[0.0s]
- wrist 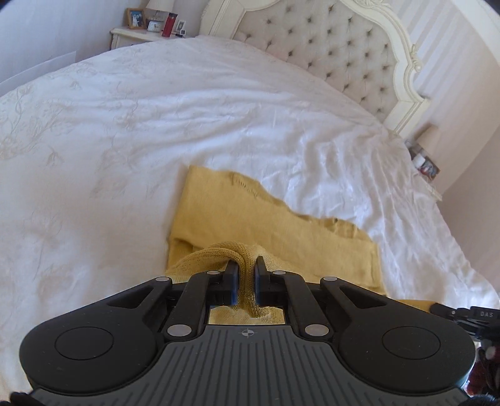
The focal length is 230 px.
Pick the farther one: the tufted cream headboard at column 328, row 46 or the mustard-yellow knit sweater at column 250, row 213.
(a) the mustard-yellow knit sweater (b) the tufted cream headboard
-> b
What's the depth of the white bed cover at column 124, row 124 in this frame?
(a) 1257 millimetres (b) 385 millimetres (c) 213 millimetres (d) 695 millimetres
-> b
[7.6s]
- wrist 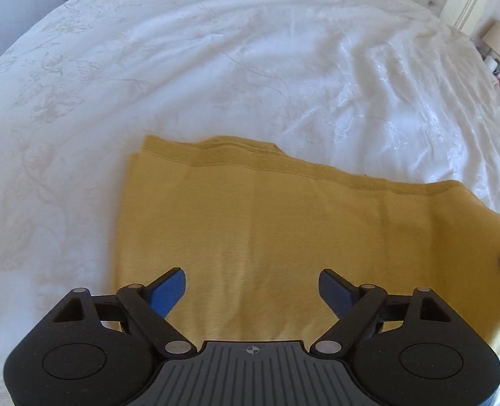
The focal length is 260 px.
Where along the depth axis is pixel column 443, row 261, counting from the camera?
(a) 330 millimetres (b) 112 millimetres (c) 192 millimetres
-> c
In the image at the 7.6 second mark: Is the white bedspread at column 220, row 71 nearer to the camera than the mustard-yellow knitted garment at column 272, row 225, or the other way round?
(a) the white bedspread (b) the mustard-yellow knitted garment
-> b
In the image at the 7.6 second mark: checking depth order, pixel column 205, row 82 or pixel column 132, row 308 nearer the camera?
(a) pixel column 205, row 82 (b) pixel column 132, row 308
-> b
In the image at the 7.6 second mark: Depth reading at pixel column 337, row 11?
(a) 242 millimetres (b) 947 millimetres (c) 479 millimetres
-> c
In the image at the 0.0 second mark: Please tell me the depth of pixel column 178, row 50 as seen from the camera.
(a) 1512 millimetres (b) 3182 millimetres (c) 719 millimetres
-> c
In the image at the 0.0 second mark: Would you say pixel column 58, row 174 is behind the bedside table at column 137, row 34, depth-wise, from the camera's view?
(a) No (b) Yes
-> a
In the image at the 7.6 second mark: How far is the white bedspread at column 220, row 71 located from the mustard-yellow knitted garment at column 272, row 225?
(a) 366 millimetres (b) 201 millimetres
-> b
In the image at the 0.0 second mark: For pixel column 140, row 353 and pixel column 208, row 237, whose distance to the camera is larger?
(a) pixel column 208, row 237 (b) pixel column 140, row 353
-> a
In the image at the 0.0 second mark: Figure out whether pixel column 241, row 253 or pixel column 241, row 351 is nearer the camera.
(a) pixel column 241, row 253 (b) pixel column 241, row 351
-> b
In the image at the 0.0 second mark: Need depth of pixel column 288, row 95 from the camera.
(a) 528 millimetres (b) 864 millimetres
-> b
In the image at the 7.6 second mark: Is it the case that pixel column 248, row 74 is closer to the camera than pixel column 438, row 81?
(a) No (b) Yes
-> b
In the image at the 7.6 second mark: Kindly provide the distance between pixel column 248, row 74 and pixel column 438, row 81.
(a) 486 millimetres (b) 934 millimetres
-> a
